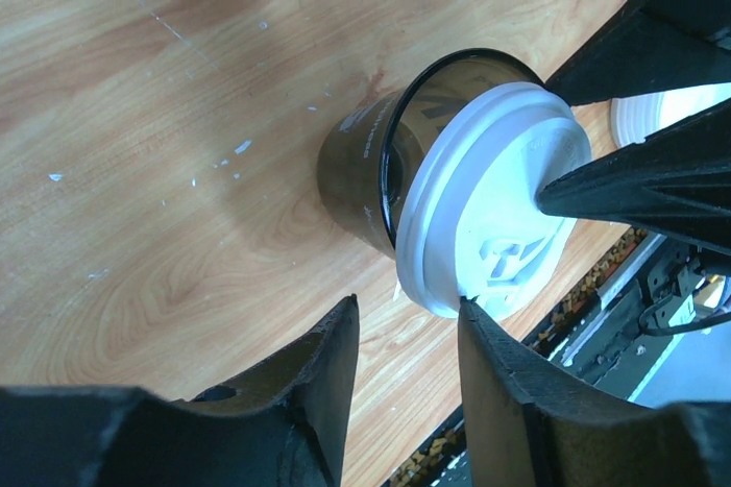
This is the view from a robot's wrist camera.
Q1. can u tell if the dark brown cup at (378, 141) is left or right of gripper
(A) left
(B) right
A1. A

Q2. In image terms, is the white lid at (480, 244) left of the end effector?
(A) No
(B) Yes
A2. A

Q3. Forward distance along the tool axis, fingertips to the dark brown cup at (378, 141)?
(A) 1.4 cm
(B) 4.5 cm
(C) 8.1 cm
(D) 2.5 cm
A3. B

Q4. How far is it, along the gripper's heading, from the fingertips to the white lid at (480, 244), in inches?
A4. 0.6 in

